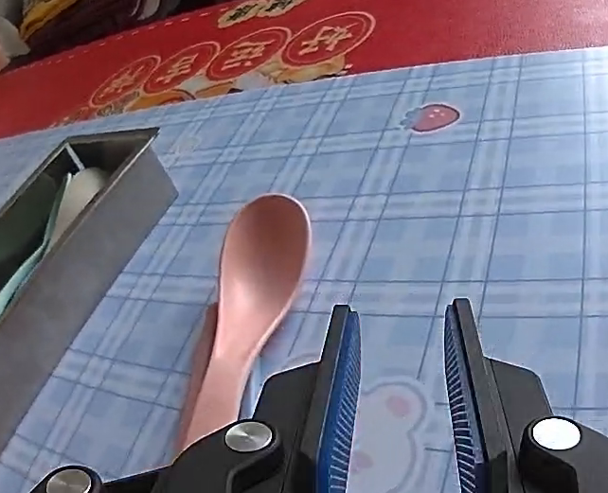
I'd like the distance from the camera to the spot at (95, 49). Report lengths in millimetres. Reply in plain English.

From where the picture was taken, the spot at (95, 49) is about 663 millimetres away.

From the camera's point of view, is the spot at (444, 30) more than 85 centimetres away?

No.

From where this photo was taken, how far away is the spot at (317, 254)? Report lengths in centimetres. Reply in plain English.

The spot at (317, 254) sits 24.9 centimetres from the camera.

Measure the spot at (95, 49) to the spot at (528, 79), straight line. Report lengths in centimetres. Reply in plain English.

The direct distance between the spot at (95, 49) and the spot at (528, 79) works out to 56.0 centimetres.

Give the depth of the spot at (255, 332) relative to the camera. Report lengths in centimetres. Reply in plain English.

The distance from the camera to the spot at (255, 332) is 21.5 centimetres.

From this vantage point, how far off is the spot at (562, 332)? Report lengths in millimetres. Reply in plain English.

The spot at (562, 332) sits 174 millimetres from the camera.

